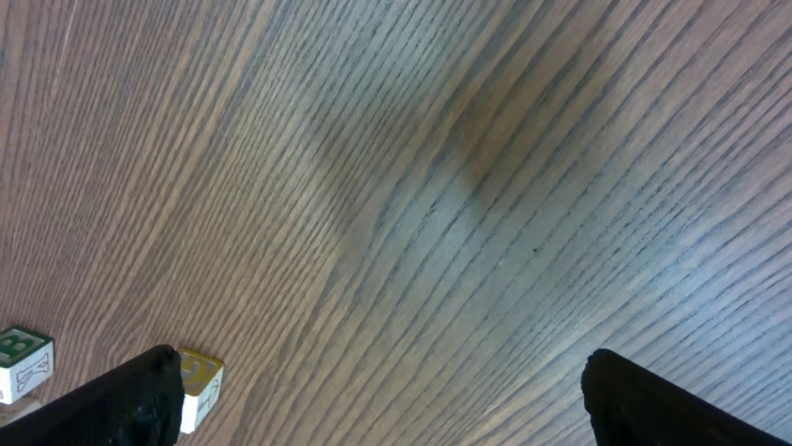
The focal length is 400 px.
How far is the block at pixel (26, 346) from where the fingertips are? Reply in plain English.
It measures 11.5 inches.
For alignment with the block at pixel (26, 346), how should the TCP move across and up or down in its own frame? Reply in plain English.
It's 9.4 inches to the left and 4.3 inches down in the gripper's frame.
